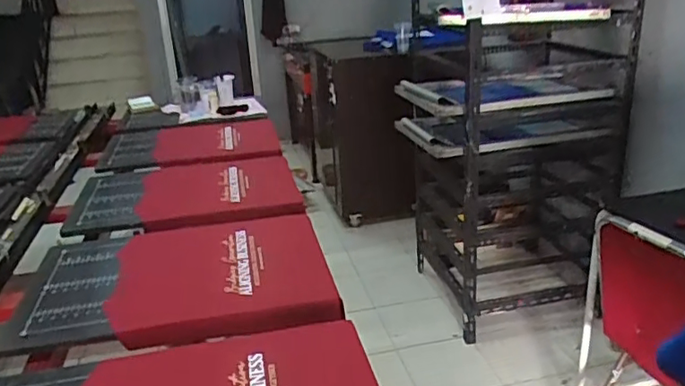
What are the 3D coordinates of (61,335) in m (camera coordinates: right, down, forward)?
(-0.501, 0.254, 1.030)

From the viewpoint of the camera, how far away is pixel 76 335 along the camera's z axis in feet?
3.365

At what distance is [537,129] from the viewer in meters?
2.216

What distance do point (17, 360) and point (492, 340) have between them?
1.948m

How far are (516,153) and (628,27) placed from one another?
0.592 metres

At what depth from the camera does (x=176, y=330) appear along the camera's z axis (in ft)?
3.497

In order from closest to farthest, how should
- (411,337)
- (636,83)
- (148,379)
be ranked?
(148,379), (636,83), (411,337)

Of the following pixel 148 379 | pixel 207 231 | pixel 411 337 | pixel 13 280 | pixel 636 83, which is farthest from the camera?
pixel 411 337

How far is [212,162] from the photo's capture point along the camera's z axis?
1.974 meters

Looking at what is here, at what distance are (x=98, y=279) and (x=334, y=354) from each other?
23.60 inches

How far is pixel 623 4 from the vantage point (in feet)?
6.864

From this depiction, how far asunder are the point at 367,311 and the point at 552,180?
1035 millimetres

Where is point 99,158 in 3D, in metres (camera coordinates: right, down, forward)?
(-0.961, -0.136, 2.279)

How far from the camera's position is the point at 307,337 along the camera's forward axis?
0.988 meters

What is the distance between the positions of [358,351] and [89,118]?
6.796 feet

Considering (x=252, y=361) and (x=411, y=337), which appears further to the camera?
(x=411, y=337)

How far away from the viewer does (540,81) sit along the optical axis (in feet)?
7.038

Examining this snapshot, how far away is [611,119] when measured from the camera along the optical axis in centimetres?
234.2

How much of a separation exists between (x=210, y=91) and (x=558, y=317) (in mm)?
1927

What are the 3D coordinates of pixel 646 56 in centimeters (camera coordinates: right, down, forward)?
(110.6, -49.7, 209.8)

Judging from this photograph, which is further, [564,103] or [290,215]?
[564,103]

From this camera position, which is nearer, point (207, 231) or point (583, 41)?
point (207, 231)

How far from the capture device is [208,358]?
96.4 centimetres
